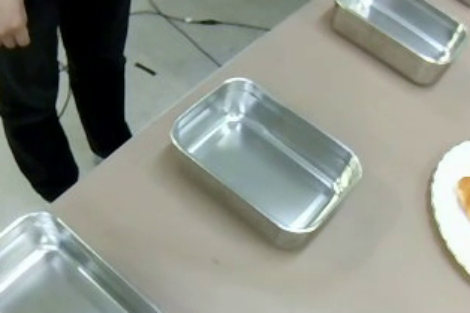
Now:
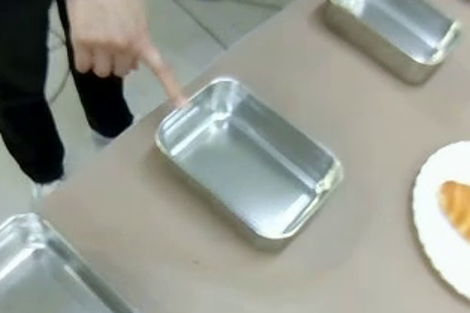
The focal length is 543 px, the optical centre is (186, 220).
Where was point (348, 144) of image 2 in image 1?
[362, 143]
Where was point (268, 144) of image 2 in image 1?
[284, 143]
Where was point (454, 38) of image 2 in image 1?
[460, 40]
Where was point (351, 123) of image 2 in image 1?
[364, 123]
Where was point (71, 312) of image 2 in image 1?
out of view
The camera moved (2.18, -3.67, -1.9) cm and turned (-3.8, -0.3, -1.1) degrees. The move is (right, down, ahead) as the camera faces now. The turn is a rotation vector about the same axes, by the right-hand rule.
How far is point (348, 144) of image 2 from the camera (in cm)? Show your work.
Match in image 1: (362, 143)
Lens distortion: too large to triangulate
Depth by eye: about 64.0 cm
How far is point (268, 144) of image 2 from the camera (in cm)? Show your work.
Match in image 1: (284, 143)
Lens distortion: small
With the camera's turn undone = (284, 143) rotated by (3.8, 0.3, 1.1) degrees = (290, 108)
Disparity in y = 108 - 144 = -36 px
Pixels from centre = 108 - 220 = -112 px
Depth = (focal length * move down - pixels from centre * move ahead) / disparity = (543 * (-3.67) - (-112) * (-1.9)) / (-36) = (-1992.81 - 212.8) / (-36) = -2205.61 / (-36) = 61.3 cm
